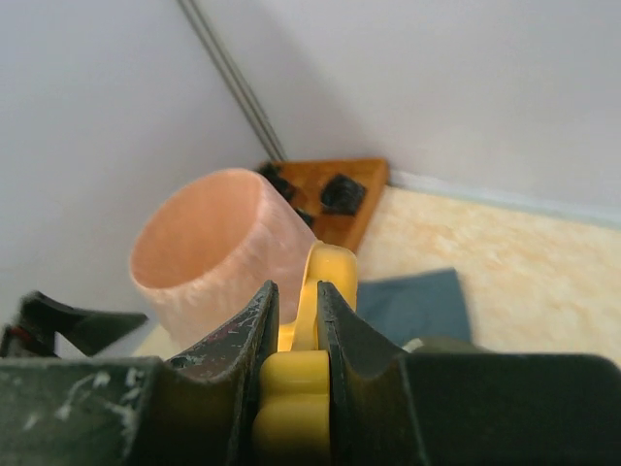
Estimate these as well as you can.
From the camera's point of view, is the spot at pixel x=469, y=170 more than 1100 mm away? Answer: no
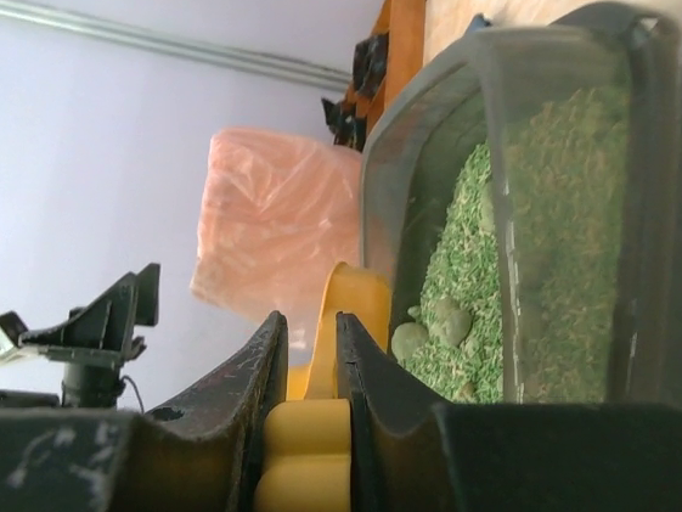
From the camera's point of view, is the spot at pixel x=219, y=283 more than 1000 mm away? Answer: no
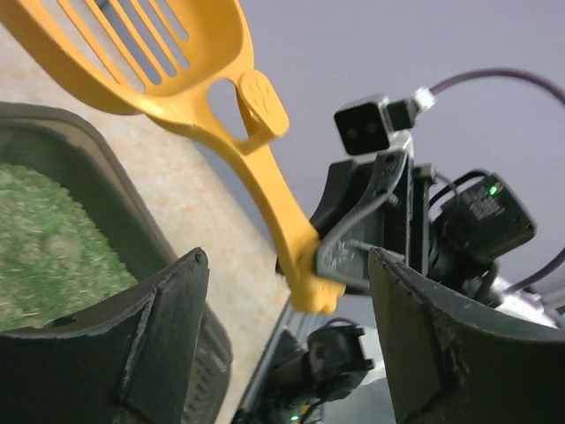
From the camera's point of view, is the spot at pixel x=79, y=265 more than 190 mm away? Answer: yes
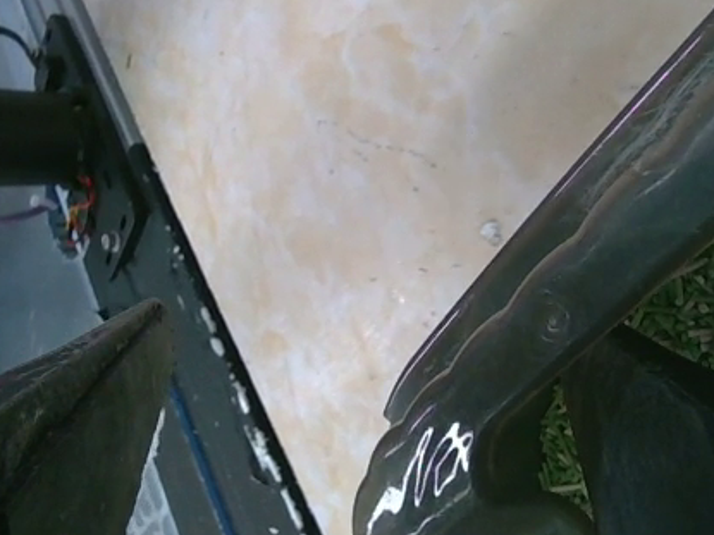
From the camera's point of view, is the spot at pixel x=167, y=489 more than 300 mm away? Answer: yes
